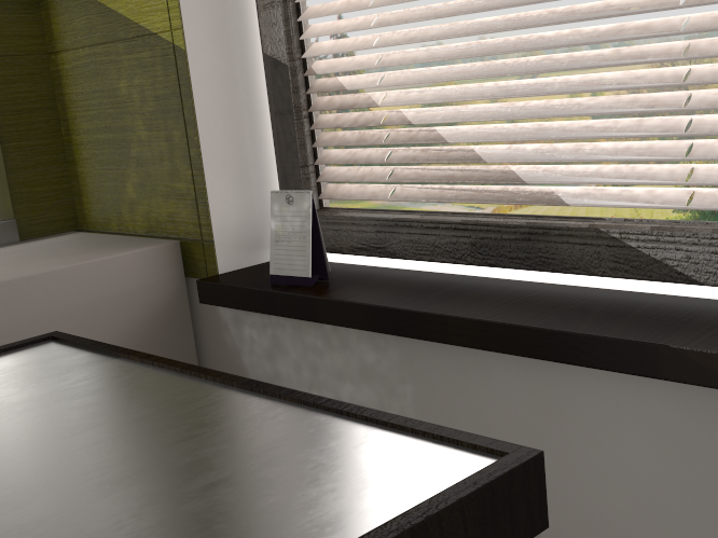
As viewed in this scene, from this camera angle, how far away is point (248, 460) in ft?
2.12

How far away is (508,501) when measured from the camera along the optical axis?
1.88 ft

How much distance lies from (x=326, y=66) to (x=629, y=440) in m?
0.96

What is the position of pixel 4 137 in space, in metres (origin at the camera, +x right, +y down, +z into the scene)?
(-0.80, -0.30, 2.20)

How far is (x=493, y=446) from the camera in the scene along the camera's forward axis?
610mm

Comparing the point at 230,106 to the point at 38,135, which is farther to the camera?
the point at 38,135

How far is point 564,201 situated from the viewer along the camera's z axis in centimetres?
152

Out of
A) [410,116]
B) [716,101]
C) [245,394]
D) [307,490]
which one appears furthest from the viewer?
[410,116]

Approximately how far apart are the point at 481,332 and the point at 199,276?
80 cm

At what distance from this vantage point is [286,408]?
2.44ft

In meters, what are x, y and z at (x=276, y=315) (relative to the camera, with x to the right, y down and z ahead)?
(-0.15, 0.08, 1.74)

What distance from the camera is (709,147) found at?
1.34 meters

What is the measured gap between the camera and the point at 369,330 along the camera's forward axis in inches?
61.6

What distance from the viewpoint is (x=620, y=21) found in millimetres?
10092

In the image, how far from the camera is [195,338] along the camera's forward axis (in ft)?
6.78

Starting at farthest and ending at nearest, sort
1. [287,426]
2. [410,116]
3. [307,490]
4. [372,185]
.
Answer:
[372,185] → [410,116] → [287,426] → [307,490]

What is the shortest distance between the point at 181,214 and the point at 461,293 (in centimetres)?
71

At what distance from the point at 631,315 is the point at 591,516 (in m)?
0.31

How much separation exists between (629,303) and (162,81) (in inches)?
41.6

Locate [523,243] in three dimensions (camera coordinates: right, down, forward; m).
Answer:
(0.27, -0.04, 1.56)

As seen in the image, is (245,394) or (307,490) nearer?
(307,490)

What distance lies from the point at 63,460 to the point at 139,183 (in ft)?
4.79

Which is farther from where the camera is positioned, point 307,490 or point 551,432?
point 551,432
